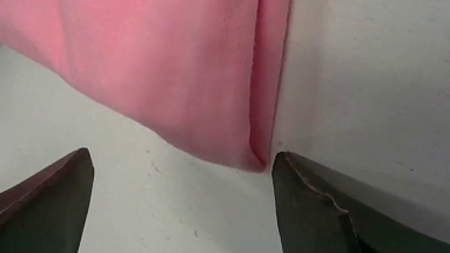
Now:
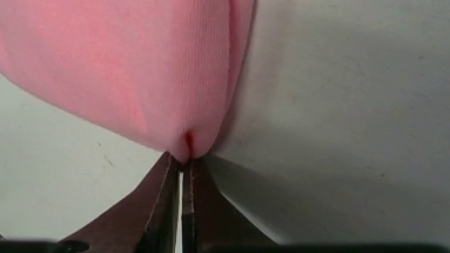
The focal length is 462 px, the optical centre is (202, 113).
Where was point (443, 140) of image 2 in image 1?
out of view
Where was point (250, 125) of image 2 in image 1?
[292, 127]
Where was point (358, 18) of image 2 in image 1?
[392, 28]
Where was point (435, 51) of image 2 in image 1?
out of view
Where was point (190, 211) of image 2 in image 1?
on the gripper
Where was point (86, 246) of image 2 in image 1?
on the gripper
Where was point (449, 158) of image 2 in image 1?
out of view
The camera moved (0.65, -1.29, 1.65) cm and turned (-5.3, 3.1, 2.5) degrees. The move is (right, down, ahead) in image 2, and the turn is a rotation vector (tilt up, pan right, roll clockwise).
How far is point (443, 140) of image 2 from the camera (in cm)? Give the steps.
In image 1: out of view, so can't triangulate
Depth by eye ≈ 9.2 cm
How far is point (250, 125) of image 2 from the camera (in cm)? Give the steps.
In image 1: (292, 127)
Lens distortion: small
Corrected for the turn = (292, 127) rotated by (5.3, -3.1, -2.5) degrees = (266, 81)
Parallax in y = 81 - 125 = -44 px
Pixels from centre = 81 - 113 = -32 px
Depth = (focal length * move down - pixels from centre * move ahead) / parallax = (462 * (-1.29) - (-32) * 1.65) / (-44) = (-595.98 - (-52.8)) / (-44) = -543.18 / (-44) = 12.3 cm
